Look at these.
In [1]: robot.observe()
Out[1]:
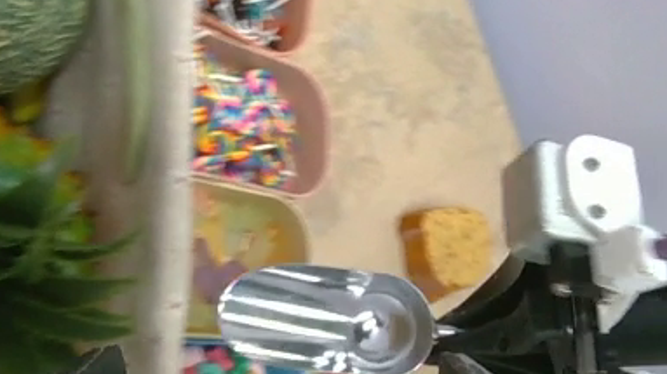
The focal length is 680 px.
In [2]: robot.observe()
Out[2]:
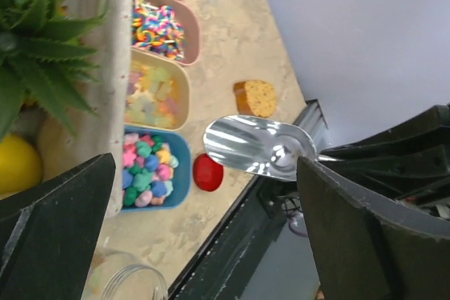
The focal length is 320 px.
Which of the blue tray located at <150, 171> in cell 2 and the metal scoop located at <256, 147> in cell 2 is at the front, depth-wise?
The metal scoop.
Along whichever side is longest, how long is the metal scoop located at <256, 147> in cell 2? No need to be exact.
11 cm.
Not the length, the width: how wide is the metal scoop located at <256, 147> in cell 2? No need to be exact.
6 cm.
